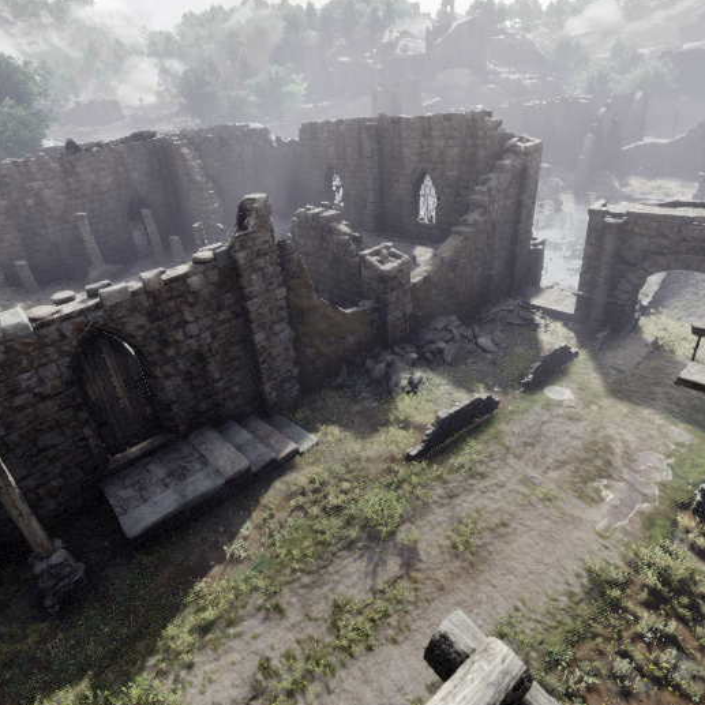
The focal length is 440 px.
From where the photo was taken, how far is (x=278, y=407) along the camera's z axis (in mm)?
14502

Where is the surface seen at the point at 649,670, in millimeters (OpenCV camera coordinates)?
(5121, 5439, 8038)

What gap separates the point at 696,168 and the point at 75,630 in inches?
2400

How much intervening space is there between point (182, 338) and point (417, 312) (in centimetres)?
1001

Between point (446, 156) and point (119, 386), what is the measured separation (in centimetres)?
1980

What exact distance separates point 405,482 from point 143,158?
26148mm

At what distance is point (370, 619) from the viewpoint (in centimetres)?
876

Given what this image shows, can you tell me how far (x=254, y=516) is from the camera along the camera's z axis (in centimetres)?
1124

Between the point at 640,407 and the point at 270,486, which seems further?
the point at 640,407

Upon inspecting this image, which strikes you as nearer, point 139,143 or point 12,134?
point 139,143

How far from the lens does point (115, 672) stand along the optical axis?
8.26 metres

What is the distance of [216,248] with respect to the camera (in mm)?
11925

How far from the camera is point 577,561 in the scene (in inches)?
381

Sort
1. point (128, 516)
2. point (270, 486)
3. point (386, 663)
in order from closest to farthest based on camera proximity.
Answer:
point (386, 663), point (128, 516), point (270, 486)

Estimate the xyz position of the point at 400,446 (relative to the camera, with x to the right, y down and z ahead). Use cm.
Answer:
(139, 271, 1306)

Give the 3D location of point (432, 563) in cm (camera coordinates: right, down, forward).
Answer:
(171, 447, 971)

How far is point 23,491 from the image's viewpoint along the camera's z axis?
34.0 ft

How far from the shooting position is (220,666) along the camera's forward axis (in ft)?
27.0

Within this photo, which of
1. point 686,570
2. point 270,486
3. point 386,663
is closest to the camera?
point 386,663

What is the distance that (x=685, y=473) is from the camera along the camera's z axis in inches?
466

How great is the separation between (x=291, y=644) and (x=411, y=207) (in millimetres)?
23247

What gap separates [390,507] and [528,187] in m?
17.0

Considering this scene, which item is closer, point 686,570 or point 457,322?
point 686,570
